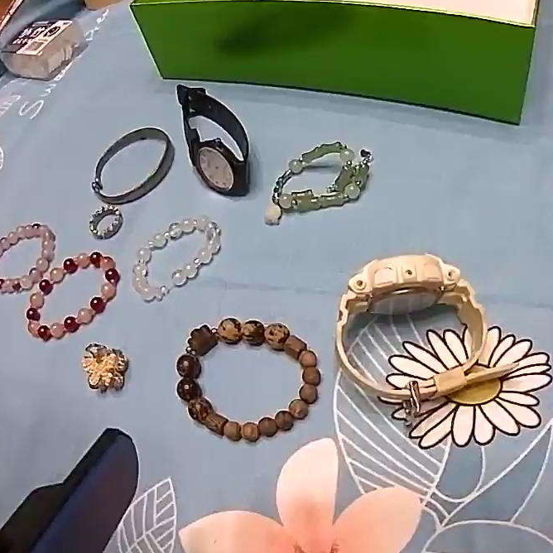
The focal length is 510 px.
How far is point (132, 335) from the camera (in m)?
0.248
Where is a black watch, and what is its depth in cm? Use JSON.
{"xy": [220, 170], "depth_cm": 27.9}
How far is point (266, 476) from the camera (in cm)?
20.7
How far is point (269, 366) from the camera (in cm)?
23.3
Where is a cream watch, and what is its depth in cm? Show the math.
Pixel: (409, 281)
Opposite edges: (368, 262), (446, 395)
Apparent size = √((446 − 368)² + (395 − 262)²) = 154 px
True size ≈ 6.3 cm
Depth = focal length × true size / apparent size = 510 × 6.3 / 154 = 20.9 cm
